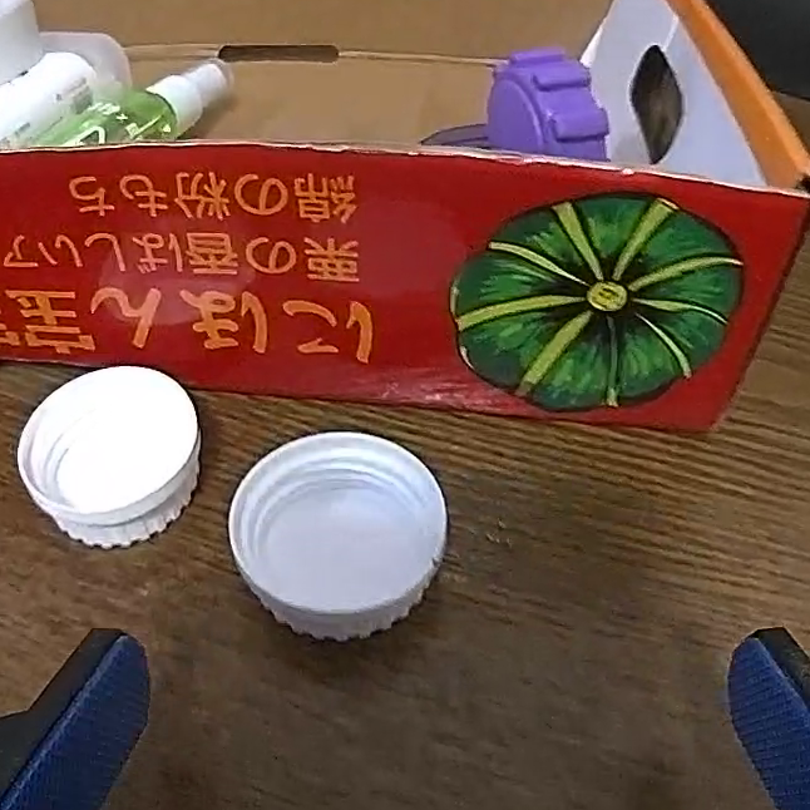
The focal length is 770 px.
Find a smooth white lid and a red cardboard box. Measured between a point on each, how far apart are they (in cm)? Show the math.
Smooth white lid: at (336, 524), depth ≈ 14.0 cm
Red cardboard box: at (295, 252), depth ≈ 14.6 cm
Gap across the image ≈ 5.3 cm
Depth gap = 14.6 − 14.0 = 0.6 cm
Total distance = √(gap across the image² + depth gap²) = √(5.3² + 0.6²) = 5.3 cm
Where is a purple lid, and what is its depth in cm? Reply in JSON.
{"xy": [538, 110], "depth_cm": 19.4}
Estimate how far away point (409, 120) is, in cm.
28.3
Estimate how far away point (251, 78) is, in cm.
30.9
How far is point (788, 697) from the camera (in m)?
0.089
